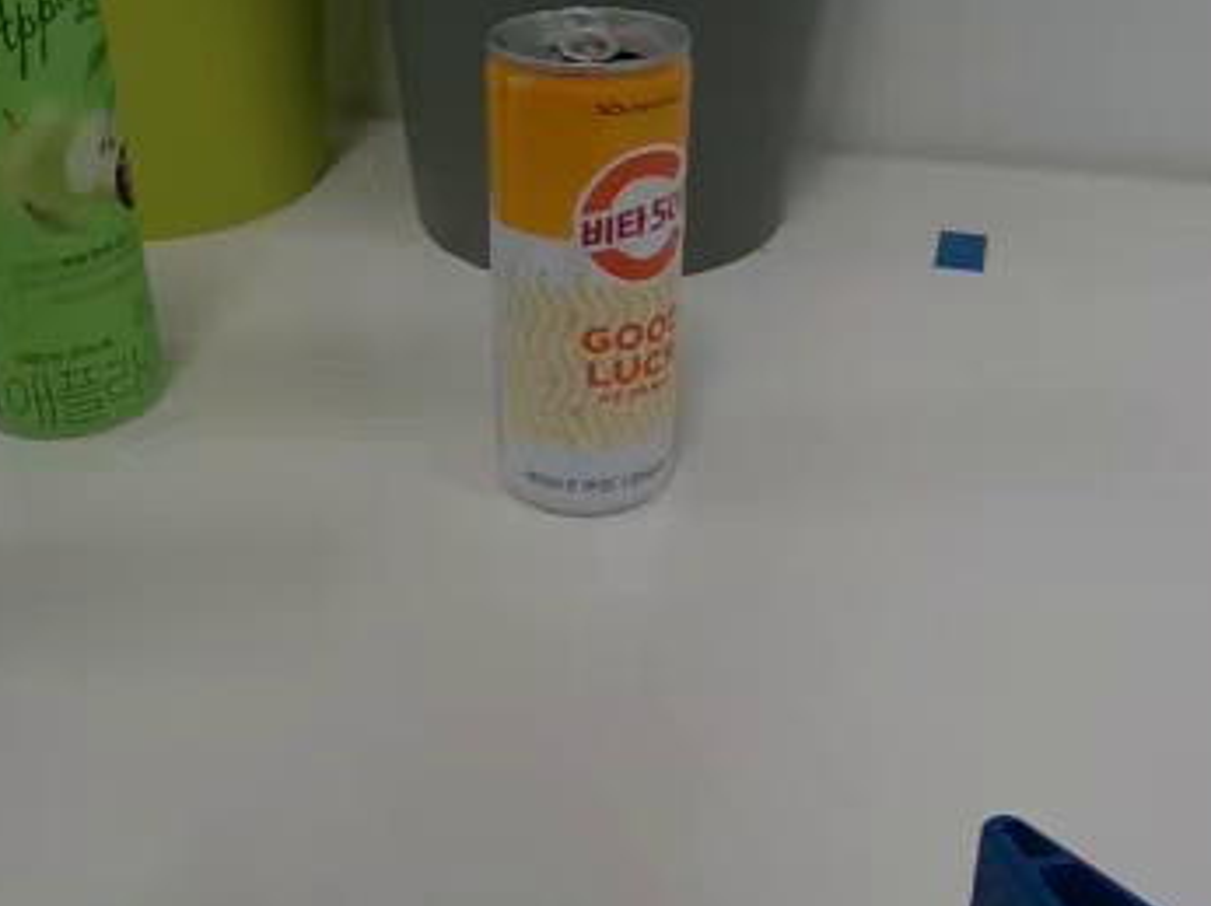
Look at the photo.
Planning a pinch grasp on the orange can at pixel x=586, y=134: how wide is it?
=> ~51 millimetres
Determine the length of the orange can at pixel x=586, y=134.
=> ~139 millimetres
